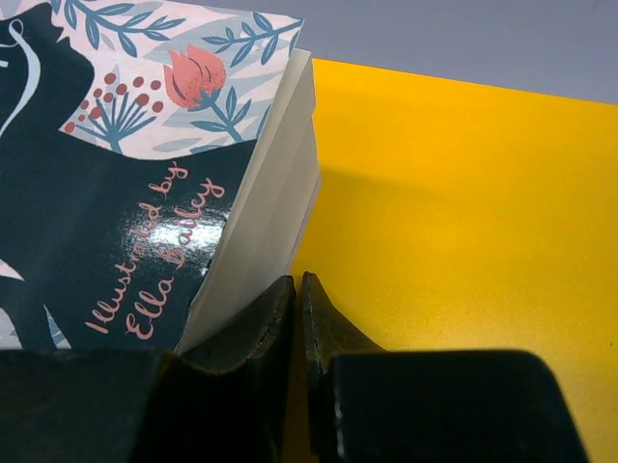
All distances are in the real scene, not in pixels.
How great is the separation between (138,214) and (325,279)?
80 mm

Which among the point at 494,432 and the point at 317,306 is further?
the point at 317,306

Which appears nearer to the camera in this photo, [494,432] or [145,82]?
[494,432]

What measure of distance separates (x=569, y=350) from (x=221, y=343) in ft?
0.408

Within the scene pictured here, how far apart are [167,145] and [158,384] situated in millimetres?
79

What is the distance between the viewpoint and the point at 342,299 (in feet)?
0.487

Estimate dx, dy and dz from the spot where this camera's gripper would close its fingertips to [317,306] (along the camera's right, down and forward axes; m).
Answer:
(0.007, 0.001, -0.044)

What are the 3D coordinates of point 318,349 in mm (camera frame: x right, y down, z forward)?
(2, 23, 76)

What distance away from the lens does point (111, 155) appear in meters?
0.098

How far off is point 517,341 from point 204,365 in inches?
4.63

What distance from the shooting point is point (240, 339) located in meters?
0.084

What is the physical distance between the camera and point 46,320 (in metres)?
0.087

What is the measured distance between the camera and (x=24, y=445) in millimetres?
29

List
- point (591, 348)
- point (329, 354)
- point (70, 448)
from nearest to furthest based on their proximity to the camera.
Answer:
point (70, 448)
point (329, 354)
point (591, 348)

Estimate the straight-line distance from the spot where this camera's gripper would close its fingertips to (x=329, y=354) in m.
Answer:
0.078

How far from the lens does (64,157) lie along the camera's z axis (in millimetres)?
99

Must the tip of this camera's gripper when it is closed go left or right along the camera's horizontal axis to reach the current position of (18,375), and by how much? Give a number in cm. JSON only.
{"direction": "left", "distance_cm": 2.0}

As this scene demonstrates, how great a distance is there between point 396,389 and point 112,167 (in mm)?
93

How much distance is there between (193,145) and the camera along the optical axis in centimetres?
9.8

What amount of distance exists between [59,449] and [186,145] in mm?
80

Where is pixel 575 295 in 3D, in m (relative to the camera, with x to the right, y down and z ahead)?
(0.098, 0.023, 0.140)

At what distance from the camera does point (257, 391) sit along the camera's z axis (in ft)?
0.200

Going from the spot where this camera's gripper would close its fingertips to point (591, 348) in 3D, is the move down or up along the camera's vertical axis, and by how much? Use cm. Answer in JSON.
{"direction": "down", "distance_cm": 2.1}

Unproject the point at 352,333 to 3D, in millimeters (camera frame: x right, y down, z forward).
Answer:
(10, 22, 87)

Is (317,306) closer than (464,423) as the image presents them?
No

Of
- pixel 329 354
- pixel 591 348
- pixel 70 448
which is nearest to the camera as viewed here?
pixel 70 448

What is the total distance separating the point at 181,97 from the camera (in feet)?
0.336
